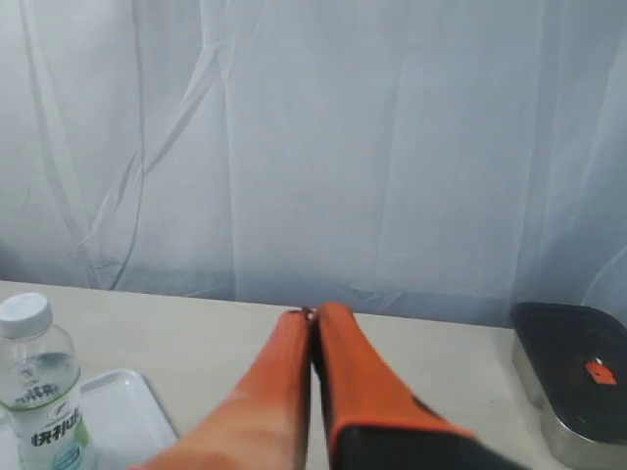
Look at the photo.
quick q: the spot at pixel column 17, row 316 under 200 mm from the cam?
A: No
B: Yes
A

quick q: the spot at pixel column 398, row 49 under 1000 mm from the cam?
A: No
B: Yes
B

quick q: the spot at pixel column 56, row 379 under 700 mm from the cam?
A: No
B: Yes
B

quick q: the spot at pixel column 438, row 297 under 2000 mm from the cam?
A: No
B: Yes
B

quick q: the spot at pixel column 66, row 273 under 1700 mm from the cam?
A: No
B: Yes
B

